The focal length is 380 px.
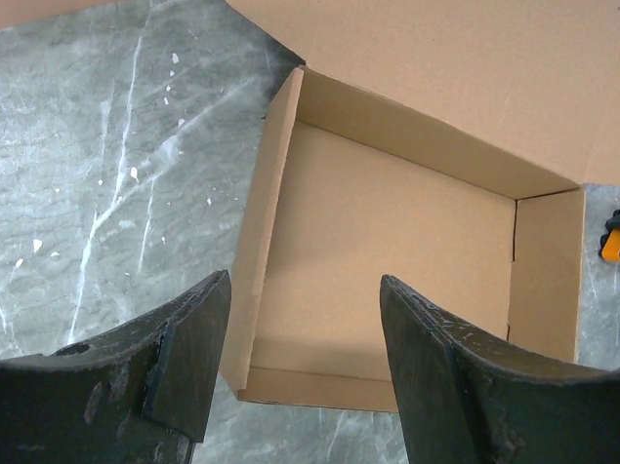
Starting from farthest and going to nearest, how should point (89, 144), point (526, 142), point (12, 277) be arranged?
point (526, 142) → point (89, 144) → point (12, 277)

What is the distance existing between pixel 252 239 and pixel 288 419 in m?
0.133

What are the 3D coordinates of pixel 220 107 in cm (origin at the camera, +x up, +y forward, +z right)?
(8.5, 26.2, -6.2)

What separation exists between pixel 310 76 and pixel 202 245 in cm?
12.5

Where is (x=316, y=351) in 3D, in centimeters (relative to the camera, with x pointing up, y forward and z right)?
(-8.5, 27.2, 0.5)

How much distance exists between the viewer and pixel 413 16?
0.241 m

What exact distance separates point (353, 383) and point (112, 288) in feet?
0.559

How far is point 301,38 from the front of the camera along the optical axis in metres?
0.218

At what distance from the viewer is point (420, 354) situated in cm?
9.7

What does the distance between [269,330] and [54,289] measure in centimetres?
13.2

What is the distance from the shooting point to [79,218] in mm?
223

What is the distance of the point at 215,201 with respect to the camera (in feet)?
0.837

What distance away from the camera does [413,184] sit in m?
0.317

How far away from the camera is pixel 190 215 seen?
248 millimetres

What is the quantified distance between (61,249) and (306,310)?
0.518 ft

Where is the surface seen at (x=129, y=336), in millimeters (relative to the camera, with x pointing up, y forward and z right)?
(-24, 88, -42)

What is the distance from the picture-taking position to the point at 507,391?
5.9cm

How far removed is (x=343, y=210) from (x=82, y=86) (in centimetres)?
18.8

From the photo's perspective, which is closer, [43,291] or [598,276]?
[43,291]

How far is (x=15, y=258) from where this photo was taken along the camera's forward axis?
210 mm

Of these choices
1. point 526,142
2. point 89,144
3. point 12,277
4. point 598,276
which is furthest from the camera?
point 598,276

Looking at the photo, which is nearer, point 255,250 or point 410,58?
point 255,250
